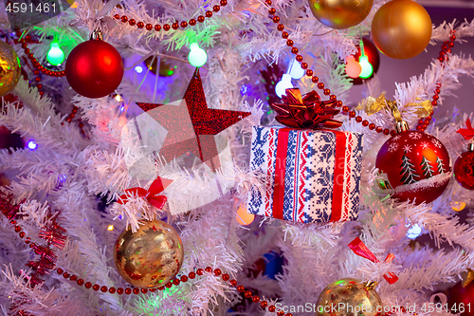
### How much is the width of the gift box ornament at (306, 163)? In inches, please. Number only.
4.6

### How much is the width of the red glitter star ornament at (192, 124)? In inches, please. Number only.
3.9

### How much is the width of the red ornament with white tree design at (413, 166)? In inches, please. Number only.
2.9

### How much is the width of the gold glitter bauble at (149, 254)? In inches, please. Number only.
2.4

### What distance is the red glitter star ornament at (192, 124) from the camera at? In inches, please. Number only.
19.5

